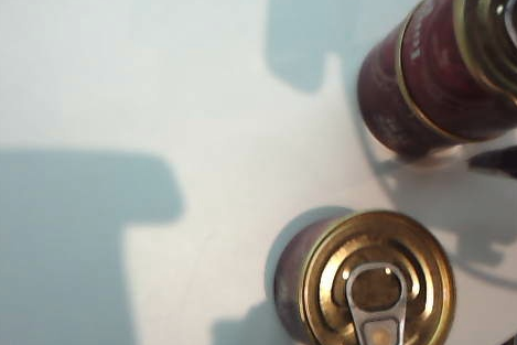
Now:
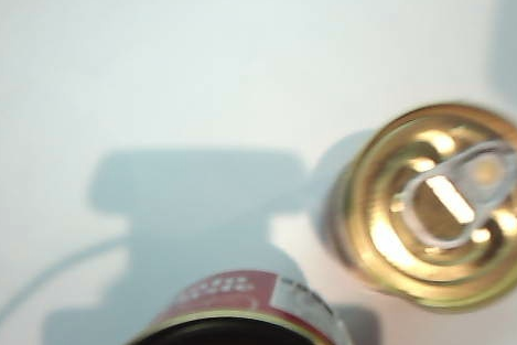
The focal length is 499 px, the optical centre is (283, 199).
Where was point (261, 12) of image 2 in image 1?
out of view
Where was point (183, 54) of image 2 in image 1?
out of view
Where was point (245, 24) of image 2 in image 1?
out of view
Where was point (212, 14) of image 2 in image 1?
out of view
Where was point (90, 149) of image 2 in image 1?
out of view
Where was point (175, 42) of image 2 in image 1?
out of view
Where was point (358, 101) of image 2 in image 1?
out of view
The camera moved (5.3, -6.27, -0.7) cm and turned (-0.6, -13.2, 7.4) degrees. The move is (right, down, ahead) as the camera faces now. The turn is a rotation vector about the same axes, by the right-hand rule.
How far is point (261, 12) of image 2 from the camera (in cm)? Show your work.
Match in image 1: out of view, so can't triangulate
Estimated depth: about 20.1 cm
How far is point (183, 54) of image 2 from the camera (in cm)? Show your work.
Match in image 1: out of view, so can't triangulate
Estimated depth: about 20.0 cm
